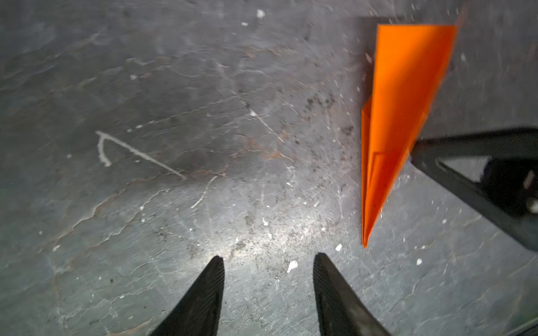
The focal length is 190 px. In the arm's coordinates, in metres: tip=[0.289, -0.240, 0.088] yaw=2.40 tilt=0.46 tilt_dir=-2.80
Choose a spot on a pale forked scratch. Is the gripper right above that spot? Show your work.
Pale forked scratch: at (213, 177)
Where the gripper would land: (247, 214)
Gap right in the image ≈ -0.028 m
Gap up in the image ≈ 0.032 m
Image right, in the arm's axes = (cos(yaw), sin(yaw)) = (cos(2.40), sin(2.40)) = (-0.737, 0.675)
Image up, in the arm's axes = (-sin(yaw), cos(yaw)) = (-0.675, -0.737)
Move = gap right × image right + gap up × image up = -0.028 × (-0.737, 0.675) + 0.032 × (-0.675, -0.737) = (-0.001, -0.042) m
Target = tip + move = (0.289, -0.240) + (-0.001, -0.042) = (0.288, -0.282) m
Distance to move = √((-0.001)² + (-0.042)²) = 0.042 m
Lined up (within 0.02 m)? 0.042 ≥ 0.02, so no
